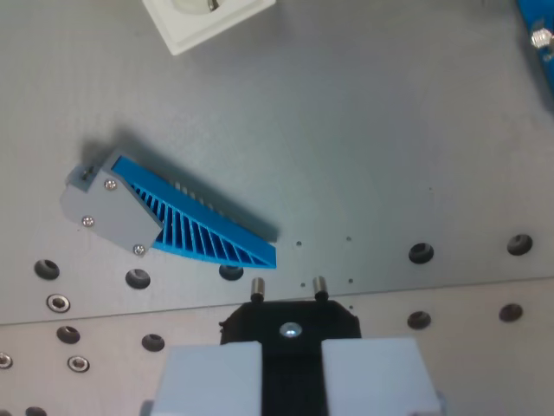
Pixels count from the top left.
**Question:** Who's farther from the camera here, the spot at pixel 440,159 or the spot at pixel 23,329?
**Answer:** The spot at pixel 23,329, I'd say.

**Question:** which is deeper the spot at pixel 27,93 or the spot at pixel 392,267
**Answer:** Looks like the spot at pixel 392,267.

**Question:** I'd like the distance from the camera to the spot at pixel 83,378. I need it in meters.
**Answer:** Its depth is about 0.440 m.

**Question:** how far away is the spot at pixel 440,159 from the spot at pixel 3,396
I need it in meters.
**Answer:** 0.403 m

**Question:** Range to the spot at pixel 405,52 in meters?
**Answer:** Roughly 0.325 m.

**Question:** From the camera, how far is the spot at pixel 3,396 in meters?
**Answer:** Estimated at 0.448 m.

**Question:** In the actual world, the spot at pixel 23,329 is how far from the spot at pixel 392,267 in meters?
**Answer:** About 0.291 m, straight-line.

